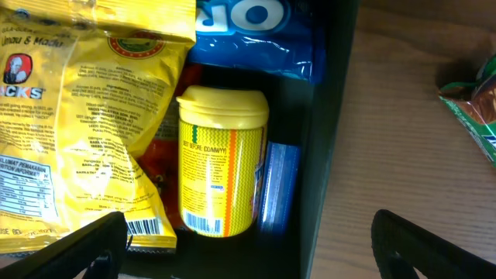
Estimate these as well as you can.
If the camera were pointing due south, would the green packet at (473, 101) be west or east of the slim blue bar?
West
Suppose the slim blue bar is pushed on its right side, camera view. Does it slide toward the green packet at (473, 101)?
No
